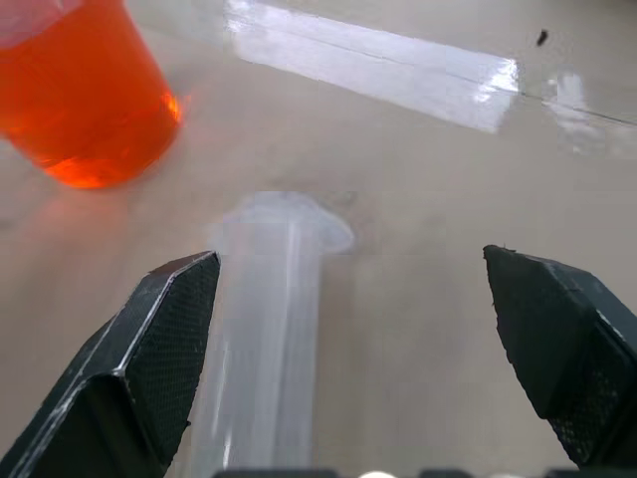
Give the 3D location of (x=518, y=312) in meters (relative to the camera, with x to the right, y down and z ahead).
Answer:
(0.046, 0.016, 0.086)

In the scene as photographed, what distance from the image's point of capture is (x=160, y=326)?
2.64 inches

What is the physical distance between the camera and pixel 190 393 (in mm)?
79

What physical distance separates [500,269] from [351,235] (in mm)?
59

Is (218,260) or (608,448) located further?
(218,260)

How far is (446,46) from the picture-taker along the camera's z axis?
0.661 feet

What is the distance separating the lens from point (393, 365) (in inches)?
4.60

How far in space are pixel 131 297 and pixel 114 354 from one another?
0.046 ft

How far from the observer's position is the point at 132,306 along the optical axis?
69 millimetres

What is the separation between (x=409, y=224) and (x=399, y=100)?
0.073 metres

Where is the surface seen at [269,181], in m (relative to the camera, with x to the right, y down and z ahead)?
(-0.019, -0.024, 0.166)

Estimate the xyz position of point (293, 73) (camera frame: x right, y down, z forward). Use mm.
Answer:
(-11, -88, 205)

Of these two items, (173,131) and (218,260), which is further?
(173,131)

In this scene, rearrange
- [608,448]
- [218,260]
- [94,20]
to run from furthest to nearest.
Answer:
1. [94,20]
2. [218,260]
3. [608,448]

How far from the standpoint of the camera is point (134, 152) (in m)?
0.179

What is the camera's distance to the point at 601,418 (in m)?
0.061

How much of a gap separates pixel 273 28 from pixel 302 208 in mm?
139

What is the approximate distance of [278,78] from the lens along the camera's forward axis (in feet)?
0.673

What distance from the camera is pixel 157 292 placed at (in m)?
0.071

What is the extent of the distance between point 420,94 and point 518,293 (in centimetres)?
12.8

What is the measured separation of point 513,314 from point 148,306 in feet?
0.255

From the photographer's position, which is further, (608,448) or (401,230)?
(401,230)

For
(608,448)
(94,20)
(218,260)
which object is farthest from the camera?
(94,20)
